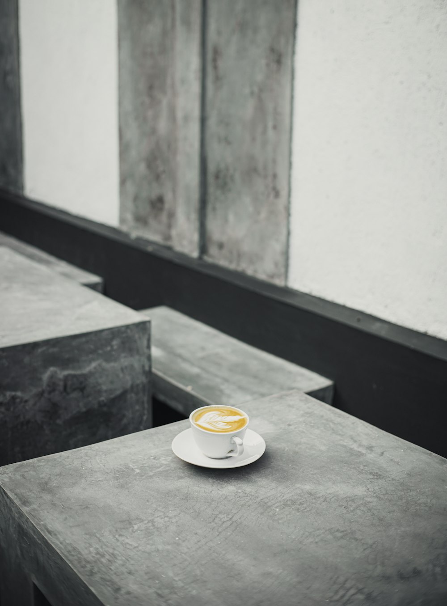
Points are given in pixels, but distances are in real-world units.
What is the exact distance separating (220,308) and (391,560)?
2117 mm

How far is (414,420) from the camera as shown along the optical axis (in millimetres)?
2406

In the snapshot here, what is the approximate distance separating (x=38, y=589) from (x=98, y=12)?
346 centimetres

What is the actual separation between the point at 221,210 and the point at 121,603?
2.39 meters

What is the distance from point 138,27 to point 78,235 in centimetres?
130

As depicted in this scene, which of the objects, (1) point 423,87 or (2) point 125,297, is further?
(2) point 125,297

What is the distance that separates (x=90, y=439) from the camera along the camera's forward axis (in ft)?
7.56

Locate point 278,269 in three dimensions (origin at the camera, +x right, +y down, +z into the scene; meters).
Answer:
(0.24, -0.15, 3.01)

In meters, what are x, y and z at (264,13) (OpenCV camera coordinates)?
(0.17, -1.19, 2.85)

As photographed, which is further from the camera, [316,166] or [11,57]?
[11,57]

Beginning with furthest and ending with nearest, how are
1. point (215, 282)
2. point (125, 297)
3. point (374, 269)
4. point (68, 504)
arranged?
point (125, 297)
point (215, 282)
point (374, 269)
point (68, 504)

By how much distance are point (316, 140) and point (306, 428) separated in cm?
143

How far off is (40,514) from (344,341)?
158 centimetres

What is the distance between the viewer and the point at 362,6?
8.07ft

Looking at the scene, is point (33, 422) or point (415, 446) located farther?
point (33, 422)

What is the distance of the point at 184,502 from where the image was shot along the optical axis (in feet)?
4.38

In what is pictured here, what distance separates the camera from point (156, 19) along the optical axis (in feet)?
11.4

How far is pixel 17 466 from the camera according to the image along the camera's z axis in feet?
4.83

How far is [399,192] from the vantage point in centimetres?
243

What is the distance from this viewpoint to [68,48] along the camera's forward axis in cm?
437

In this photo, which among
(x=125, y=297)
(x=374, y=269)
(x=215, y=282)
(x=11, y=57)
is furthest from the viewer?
(x=11, y=57)

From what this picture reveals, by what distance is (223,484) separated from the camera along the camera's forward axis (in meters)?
1.40

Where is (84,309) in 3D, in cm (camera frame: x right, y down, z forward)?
(-48, 2, 238)
